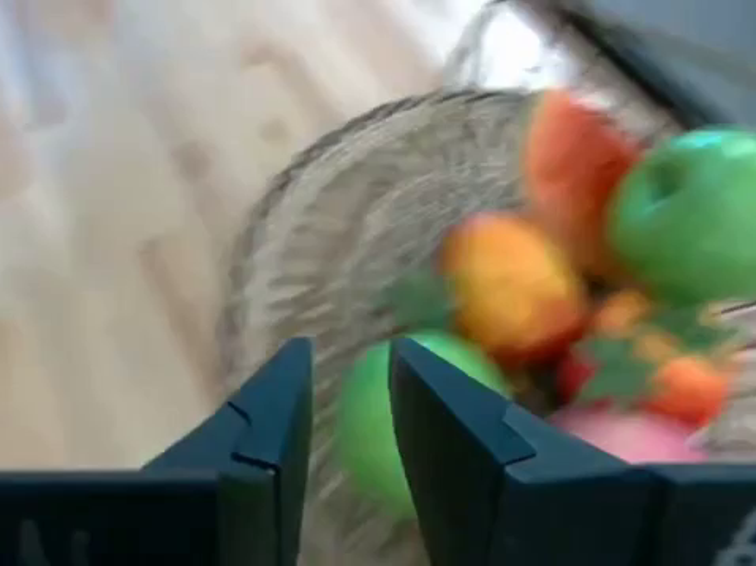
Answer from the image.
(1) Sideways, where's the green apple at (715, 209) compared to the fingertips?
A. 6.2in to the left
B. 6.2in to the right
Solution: B. 6.2in to the right
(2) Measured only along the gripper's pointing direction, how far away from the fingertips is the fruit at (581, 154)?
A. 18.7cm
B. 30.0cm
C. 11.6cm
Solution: A. 18.7cm
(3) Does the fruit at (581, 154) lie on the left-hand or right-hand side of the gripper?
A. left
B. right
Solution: B. right
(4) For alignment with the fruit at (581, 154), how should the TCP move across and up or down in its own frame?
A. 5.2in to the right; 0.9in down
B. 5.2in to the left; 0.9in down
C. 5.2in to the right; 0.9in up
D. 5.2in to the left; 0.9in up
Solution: C. 5.2in to the right; 0.9in up
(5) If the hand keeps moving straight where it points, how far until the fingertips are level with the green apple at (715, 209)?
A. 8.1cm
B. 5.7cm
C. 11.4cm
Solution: C. 11.4cm
